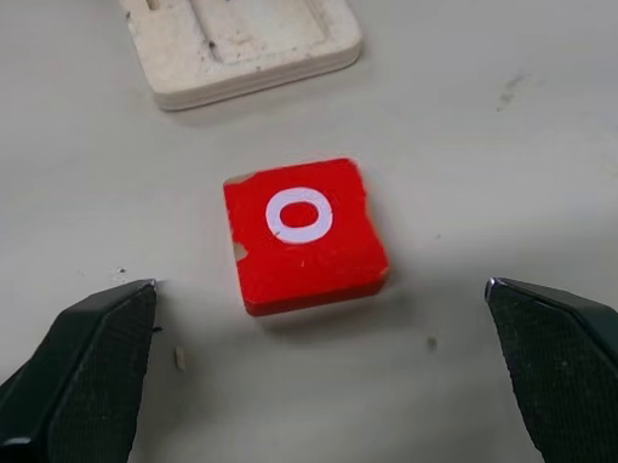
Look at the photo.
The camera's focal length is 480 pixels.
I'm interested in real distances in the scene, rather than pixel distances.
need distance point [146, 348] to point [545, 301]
roughly 7.1 centimeters
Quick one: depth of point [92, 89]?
The camera is 12.1 centimeters from point [92, 89].
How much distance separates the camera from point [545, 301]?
Close to 8.3 centimeters.
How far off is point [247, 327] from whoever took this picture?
Maybe 9.9 centimeters.
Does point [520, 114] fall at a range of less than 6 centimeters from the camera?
no
